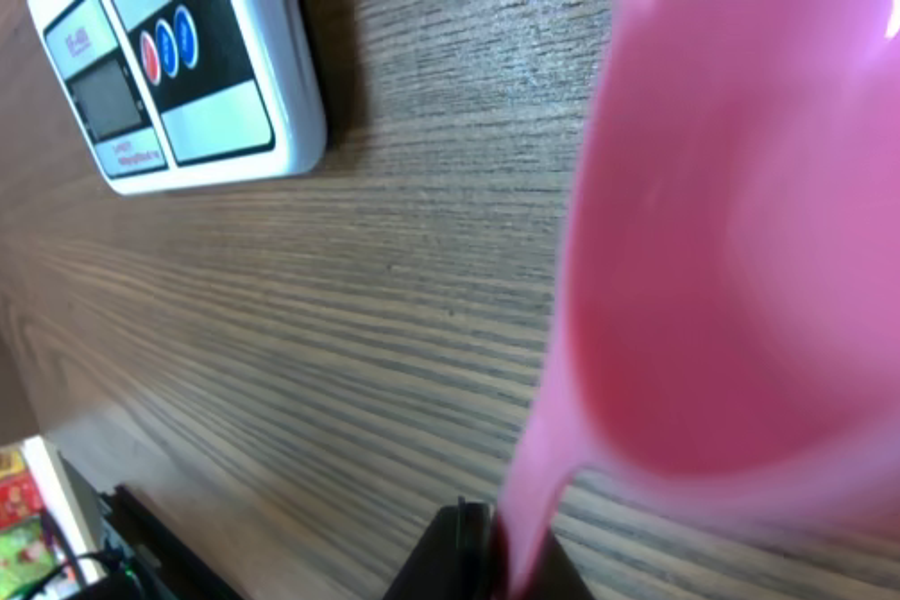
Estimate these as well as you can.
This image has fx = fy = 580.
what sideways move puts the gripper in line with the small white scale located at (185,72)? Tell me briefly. Probably 8.5 centimetres left.
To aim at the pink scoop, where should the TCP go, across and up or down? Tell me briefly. I'd say 5.0 centimetres right and 2.8 centimetres up.
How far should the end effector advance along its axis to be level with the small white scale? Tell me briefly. 10.1 centimetres or so.
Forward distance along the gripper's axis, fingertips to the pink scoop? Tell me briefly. Roughly 0.8 centimetres.
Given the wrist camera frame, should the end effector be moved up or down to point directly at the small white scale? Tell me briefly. Move up in the image.
